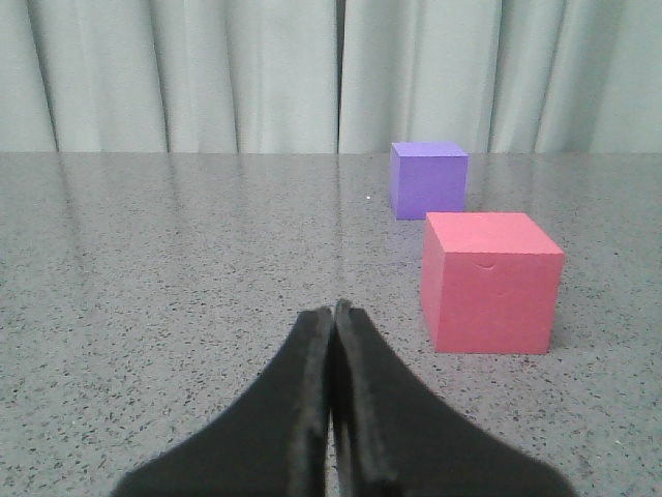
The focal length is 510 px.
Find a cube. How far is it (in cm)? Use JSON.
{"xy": [492, 266], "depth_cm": 25.6}
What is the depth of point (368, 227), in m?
0.454
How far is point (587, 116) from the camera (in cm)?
71.8
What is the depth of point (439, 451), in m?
0.065
